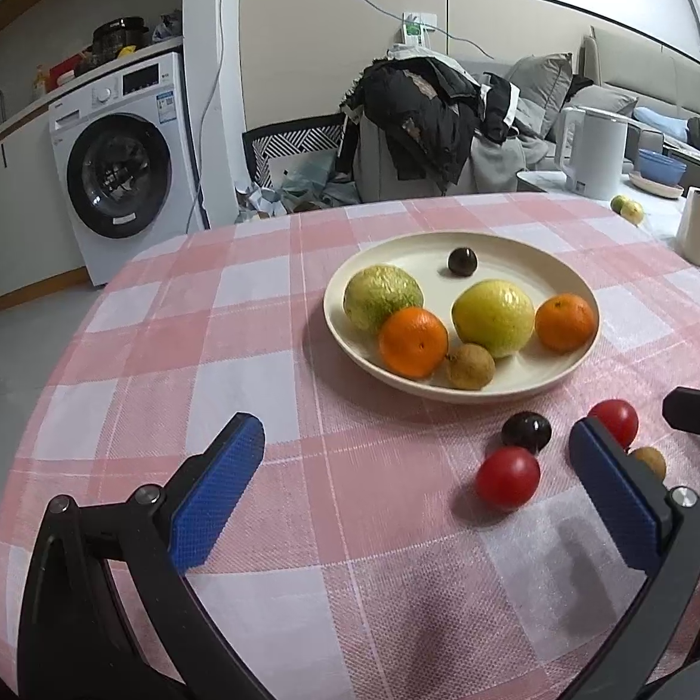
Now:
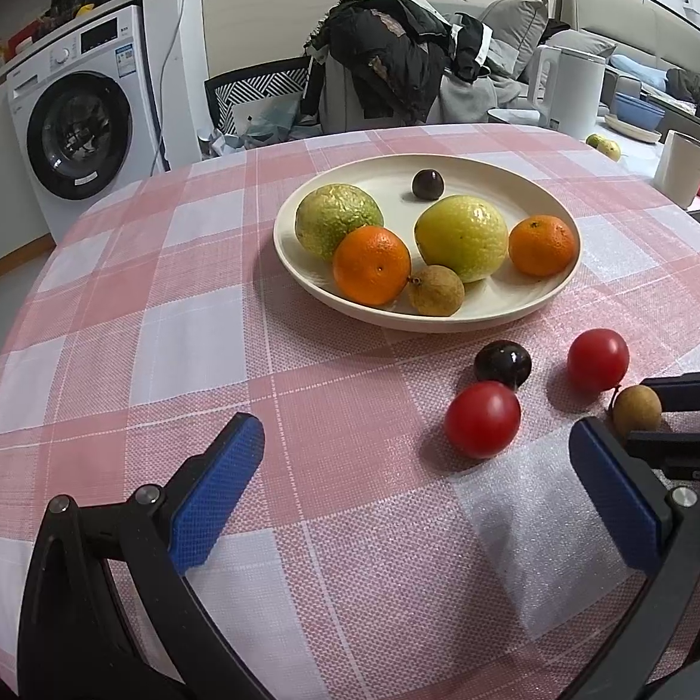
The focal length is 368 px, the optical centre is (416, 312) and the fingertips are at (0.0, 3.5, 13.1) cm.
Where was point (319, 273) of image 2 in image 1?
[365, 345]
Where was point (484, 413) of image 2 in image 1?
[509, 471]
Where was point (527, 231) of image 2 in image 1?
[551, 310]
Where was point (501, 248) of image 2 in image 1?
[528, 327]
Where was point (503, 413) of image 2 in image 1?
[525, 472]
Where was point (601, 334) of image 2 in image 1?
[614, 404]
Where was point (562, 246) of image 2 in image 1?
[582, 323]
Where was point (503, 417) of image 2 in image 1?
[525, 475]
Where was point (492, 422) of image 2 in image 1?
[516, 480]
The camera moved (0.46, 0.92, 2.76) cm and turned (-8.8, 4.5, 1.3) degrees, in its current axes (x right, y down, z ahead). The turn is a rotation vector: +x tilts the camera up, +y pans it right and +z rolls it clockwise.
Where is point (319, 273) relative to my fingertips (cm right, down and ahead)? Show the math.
In image 1: (365, 345)
Lens distortion: too large to triangulate
Estimated depth ≈ 22.2 cm
Right of the camera ≈ -6.0 cm
Down from the camera ≈ -2.5 cm
Offset = (right, down, depth) − fingertips = (-6.0, -2.5, 22.2) − (0.0, 3.5, 13.1) = (-6.0, -6.0, 9.1) cm
Between the fingers? no
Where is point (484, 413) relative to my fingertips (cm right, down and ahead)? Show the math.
In image 1: (509, 471)
Lens distortion: too large to triangulate
Estimated depth ≈ 12.9 cm
Right of the camera ≈ 2.5 cm
Down from the camera ≈ 3.7 cm
Offset = (right, down, depth) − fingertips = (2.5, 3.7, 12.9) − (0.0, 3.5, 13.1) = (2.5, 0.2, -0.2) cm
Between the fingers? maybe
